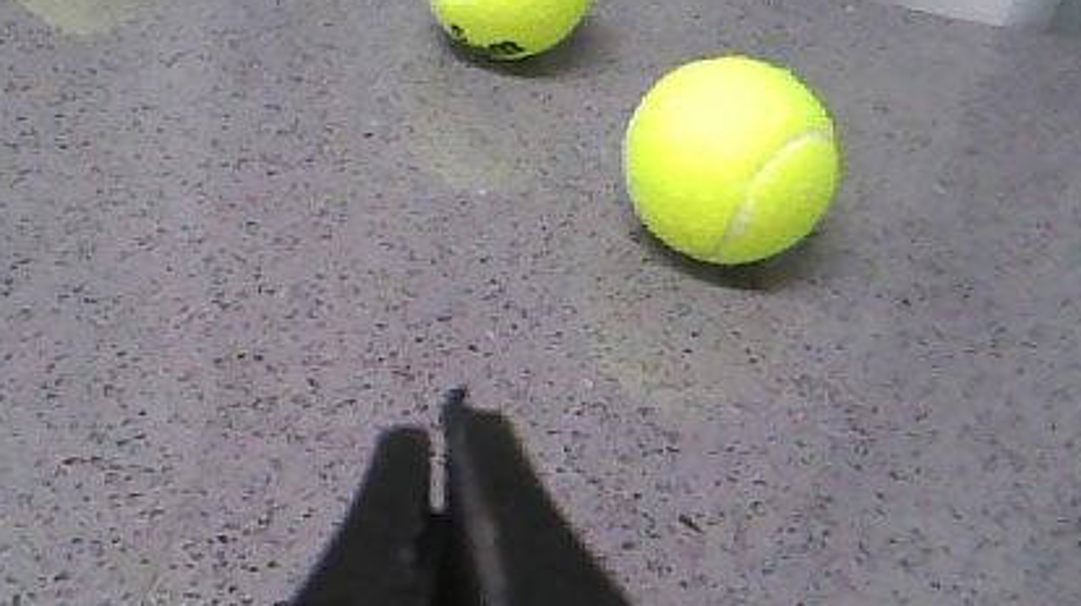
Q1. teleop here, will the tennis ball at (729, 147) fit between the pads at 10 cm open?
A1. Yep

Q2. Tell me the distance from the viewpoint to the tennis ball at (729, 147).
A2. 39.1 cm

